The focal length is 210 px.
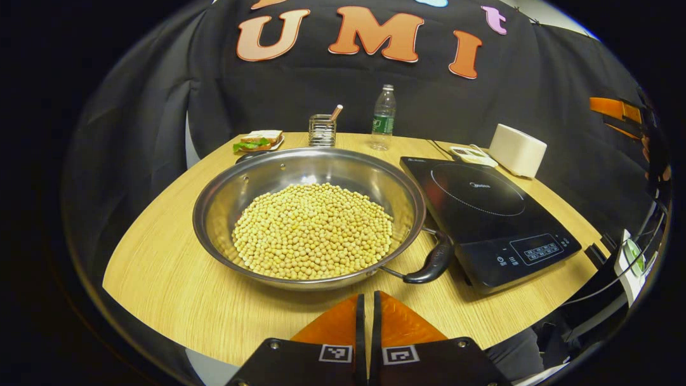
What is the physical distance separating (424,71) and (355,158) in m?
0.689

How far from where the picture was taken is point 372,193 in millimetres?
315

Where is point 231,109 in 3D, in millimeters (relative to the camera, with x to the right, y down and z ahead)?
(-527, -437, 769)

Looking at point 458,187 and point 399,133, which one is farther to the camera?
point 399,133

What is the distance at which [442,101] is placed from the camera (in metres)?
0.734

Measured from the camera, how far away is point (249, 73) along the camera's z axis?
2.177 feet

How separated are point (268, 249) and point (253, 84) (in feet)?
2.722

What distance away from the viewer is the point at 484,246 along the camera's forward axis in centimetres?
19.0

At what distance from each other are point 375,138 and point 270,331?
585mm

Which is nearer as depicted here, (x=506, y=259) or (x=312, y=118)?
(x=506, y=259)

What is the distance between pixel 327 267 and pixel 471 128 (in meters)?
0.943

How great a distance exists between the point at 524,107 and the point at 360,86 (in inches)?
31.17

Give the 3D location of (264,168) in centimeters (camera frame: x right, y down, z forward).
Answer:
(-12.8, -4.5, 30.9)

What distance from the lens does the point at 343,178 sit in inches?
13.43

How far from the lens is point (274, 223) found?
262 mm

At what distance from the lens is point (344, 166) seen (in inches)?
13.25

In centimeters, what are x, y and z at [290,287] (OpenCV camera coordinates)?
(-4.3, 8.3, 14.0)

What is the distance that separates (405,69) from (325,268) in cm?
85.7

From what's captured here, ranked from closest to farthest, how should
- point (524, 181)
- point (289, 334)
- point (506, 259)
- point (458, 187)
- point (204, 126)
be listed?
point (289, 334) < point (506, 259) < point (458, 187) < point (524, 181) < point (204, 126)

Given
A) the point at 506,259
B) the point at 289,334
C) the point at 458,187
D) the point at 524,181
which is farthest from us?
the point at 524,181

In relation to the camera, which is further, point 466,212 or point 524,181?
point 524,181

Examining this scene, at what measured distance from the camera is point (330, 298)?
185 millimetres

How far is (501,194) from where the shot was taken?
29.6 cm
